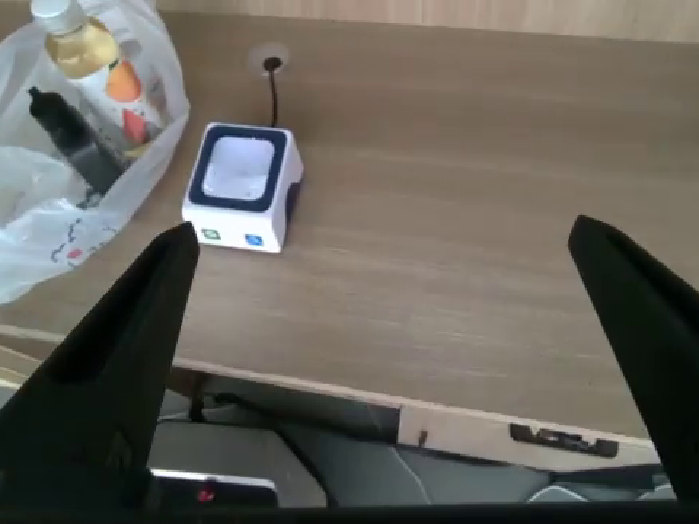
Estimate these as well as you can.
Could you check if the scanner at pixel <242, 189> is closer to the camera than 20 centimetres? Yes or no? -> no
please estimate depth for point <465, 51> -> approx. 61.7 centimetres
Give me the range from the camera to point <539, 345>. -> approx. 43.7 centimetres
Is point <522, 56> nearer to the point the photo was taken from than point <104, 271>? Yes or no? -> no
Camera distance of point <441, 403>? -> approx. 41.9 centimetres
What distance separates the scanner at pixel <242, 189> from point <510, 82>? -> approx. 36.3 centimetres
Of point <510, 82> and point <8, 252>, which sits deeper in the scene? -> point <510, 82>
